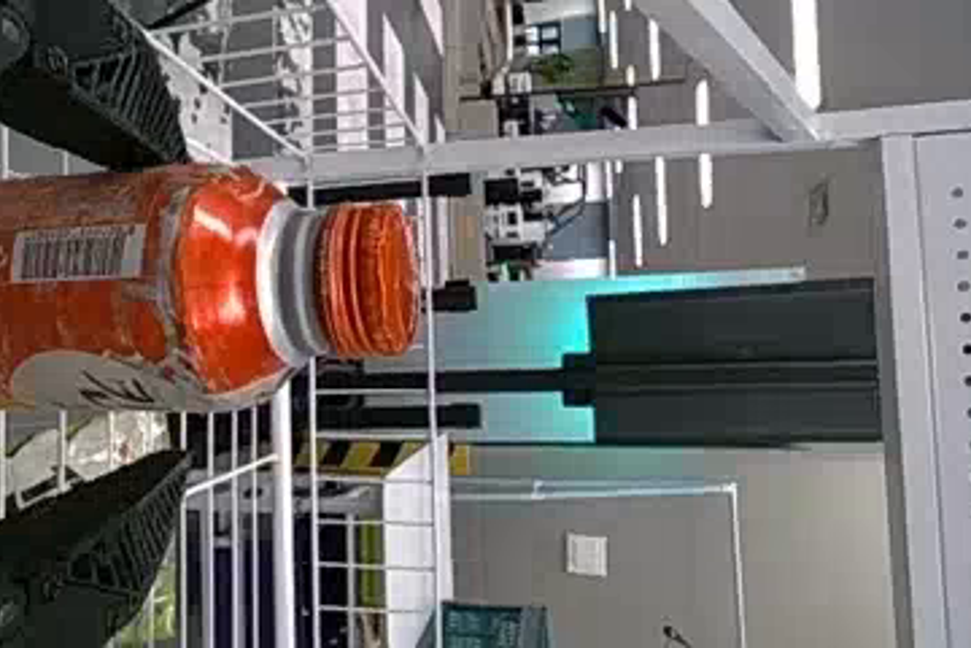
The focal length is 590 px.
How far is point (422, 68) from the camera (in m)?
5.275
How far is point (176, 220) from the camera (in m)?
0.127
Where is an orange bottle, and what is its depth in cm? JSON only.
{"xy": [111, 290], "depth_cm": 12.5}
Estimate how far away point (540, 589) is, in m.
1.897
